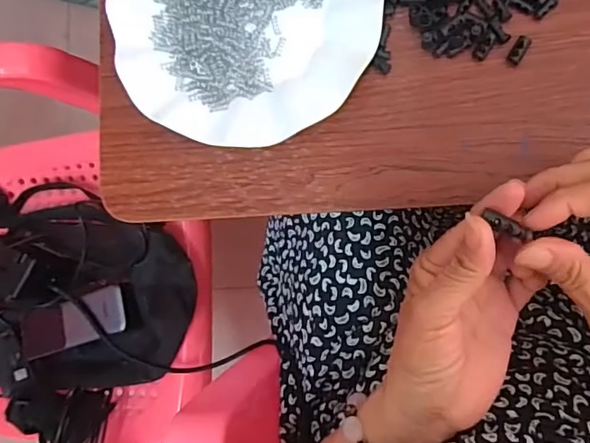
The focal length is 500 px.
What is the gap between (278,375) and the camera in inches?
19.92

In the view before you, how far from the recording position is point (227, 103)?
354 millimetres

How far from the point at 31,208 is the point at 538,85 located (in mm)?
614

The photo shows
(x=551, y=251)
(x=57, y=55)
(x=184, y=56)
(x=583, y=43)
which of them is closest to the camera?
(x=551, y=251)

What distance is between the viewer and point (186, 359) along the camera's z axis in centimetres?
61.8

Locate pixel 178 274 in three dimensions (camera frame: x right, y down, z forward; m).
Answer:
(-0.124, 0.056, 0.593)

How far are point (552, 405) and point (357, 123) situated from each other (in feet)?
0.745

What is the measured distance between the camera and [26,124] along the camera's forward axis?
1.099 meters

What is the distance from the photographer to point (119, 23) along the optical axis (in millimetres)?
364

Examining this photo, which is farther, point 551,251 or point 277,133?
point 277,133

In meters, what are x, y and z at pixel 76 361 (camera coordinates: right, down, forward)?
(-0.250, 0.161, 0.655)

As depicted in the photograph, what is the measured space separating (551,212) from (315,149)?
0.560 ft

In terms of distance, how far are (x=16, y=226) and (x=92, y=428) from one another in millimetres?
261

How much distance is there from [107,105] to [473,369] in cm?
31.2

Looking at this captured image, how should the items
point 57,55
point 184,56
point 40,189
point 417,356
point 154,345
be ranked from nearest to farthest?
point 417,356 → point 184,56 → point 57,55 → point 154,345 → point 40,189

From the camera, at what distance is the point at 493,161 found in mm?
316

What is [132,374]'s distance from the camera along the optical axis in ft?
2.190

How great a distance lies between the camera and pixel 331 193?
1.141ft

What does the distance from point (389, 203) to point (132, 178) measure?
0.188 metres

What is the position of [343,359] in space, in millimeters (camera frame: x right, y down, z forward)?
(44, 117, 441)

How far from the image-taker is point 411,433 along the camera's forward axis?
27.7 cm

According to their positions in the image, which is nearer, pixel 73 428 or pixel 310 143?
pixel 310 143

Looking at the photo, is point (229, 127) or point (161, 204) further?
point (161, 204)
